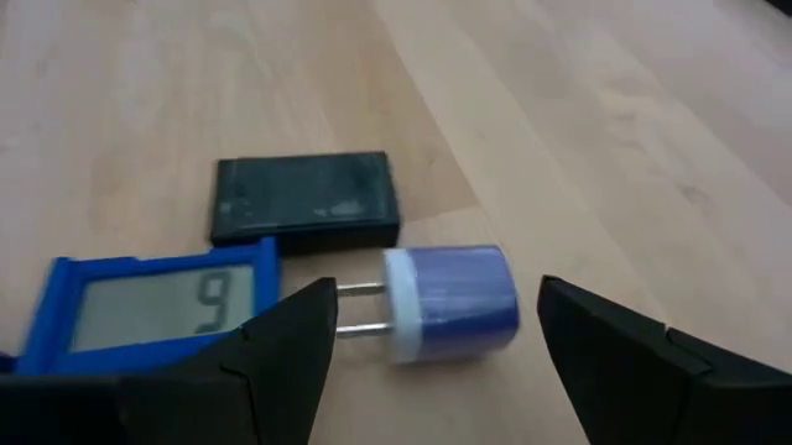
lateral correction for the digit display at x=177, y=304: left
